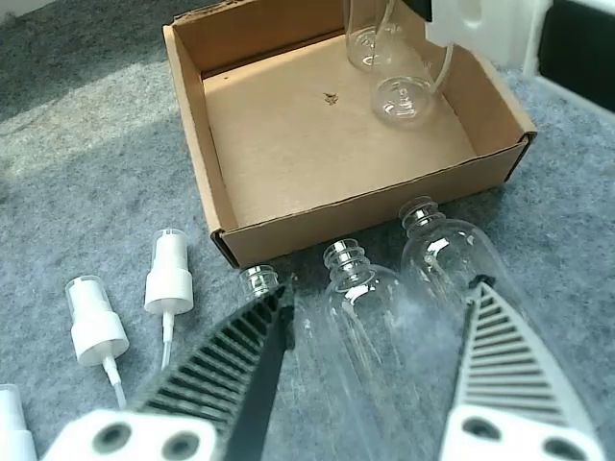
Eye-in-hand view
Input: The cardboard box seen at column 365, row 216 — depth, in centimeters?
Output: Somewhere near 21.2cm.
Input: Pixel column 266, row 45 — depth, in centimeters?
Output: Somewhere near 28.9cm.
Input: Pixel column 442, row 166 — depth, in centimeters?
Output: Somewhere near 23.7cm.
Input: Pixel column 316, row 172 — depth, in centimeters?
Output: Somewhere near 24.5cm.
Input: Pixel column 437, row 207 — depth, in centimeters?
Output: Somewhere near 22.9cm.
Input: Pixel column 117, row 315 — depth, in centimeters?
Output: Somewhere near 22.5cm.
